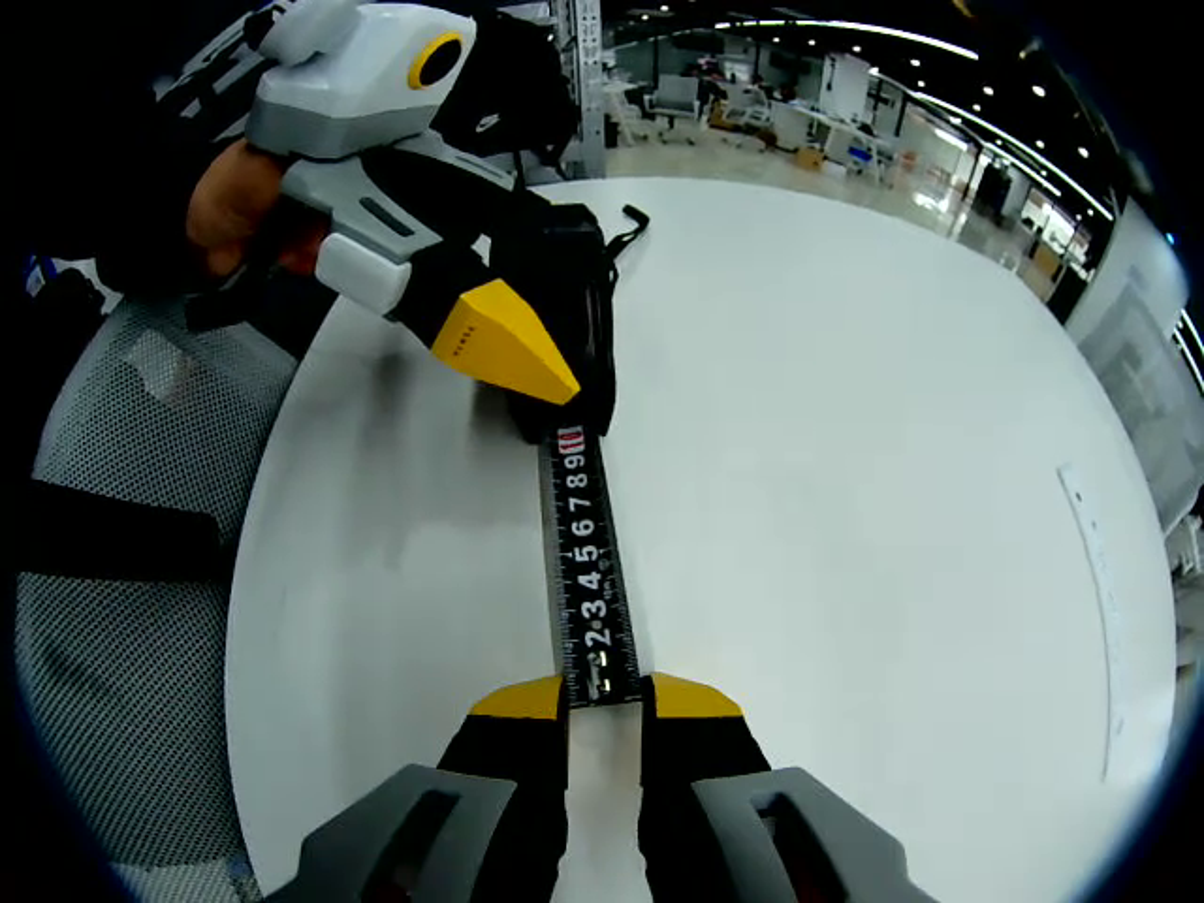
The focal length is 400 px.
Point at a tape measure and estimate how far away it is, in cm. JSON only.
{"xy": [591, 619], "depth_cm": 11.6}
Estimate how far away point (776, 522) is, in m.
0.151
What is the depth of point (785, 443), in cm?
16.9
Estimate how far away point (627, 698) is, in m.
0.105
